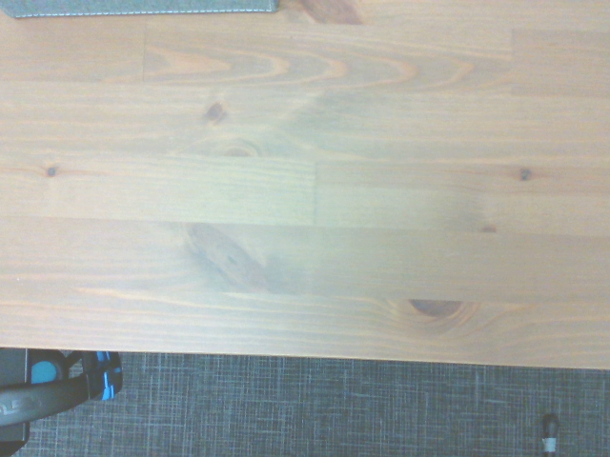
Of the surface at (x=493, y=415) and the surface at (x=42, y=72), is the latter farther from the camera? True or false? false
Q: distance between the surface at (x=307, y=223) and the surface at (x=493, y=415)? Tell me briefly. 87.3 centimeters or so.
Say how much deeper the surface at (x=475, y=387) sits than the surface at (x=355, y=208). Tell me briefly. by 71.7 centimeters
Find the distance between the surface at (x=577, y=202) and the camera. Tell me briefly. Close to 38.0 centimeters.
What depth would a depth sensor at the camera report for the surface at (x=307, y=223)? Tell me briefly. Its depth is about 38.2 centimeters.
The surface at (x=425, y=351) closer than 16 centimeters to the lens? True or false? false
